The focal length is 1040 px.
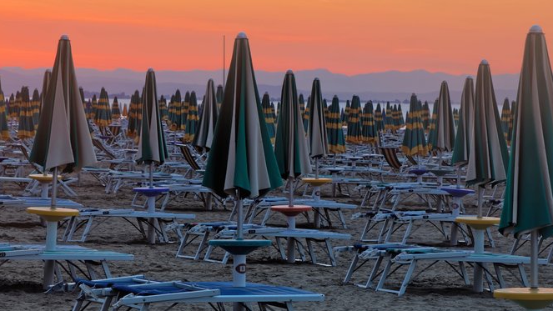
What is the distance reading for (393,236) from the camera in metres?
16.9

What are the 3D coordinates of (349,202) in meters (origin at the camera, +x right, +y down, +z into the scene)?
(1.61, 1.04, 23.08)

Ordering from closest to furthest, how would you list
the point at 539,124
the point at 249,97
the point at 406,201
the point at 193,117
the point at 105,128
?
the point at 539,124
the point at 249,97
the point at 406,201
the point at 193,117
the point at 105,128

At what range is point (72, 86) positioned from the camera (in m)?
11.4

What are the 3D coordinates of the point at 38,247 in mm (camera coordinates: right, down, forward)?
(-2478, 957, 10866)

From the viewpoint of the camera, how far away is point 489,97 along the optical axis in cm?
1169

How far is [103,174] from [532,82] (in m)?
21.1

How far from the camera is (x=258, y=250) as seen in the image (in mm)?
14932

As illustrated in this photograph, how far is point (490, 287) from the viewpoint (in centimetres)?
1147

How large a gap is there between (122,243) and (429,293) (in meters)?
5.61

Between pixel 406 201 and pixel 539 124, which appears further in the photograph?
pixel 406 201

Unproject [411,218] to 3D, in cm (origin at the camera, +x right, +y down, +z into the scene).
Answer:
(188, 88, 1445)

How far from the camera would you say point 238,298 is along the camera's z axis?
805 centimetres

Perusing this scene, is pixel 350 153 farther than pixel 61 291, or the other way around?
pixel 350 153

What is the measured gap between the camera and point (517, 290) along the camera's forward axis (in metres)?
6.26

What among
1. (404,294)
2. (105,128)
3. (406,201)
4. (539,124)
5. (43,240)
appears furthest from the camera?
(105,128)

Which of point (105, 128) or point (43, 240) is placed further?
point (105, 128)

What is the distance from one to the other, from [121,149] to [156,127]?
16519 mm

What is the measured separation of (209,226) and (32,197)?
607 centimetres

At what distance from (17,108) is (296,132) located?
25.4 meters

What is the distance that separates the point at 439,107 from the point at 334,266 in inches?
287

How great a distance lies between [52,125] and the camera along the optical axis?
11.2 m

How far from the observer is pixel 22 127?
29.8m
